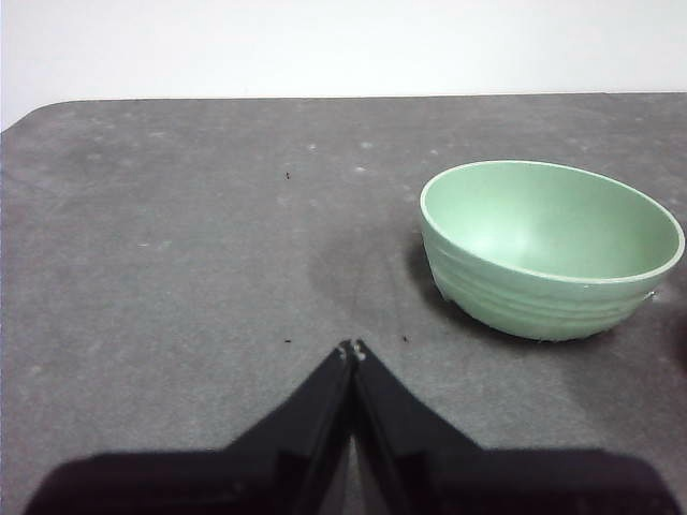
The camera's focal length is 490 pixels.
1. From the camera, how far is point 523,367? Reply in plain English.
From where the picture was taken, point 523,367 is about 29.1 cm away.
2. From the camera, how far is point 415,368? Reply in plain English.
From where the picture was taken, point 415,368 is about 28.8 cm away.
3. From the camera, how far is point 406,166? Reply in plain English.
From where the picture was taken, point 406,166 is about 53.6 cm away.
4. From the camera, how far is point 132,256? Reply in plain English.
From where the picture was taken, point 132,256 is about 37.7 cm away.
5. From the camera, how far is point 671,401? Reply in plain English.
From where the picture was taken, point 671,401 is about 27.2 cm away.
